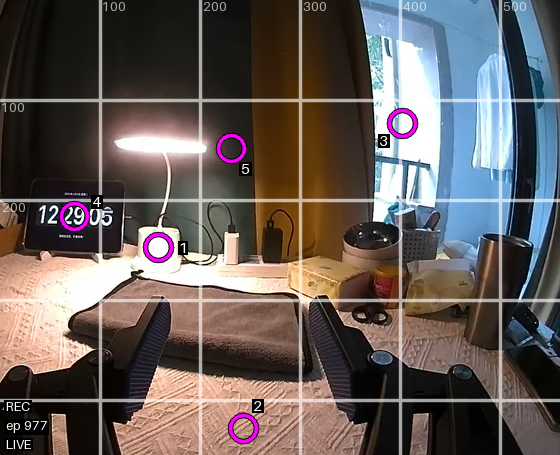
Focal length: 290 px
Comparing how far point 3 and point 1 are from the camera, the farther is point 3.
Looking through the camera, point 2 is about 205 millimeters away.
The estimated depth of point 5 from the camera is 604 millimeters.
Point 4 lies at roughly 537 millimeters from the camera.
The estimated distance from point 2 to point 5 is 532 millimeters.
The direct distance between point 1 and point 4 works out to 223 millimeters.
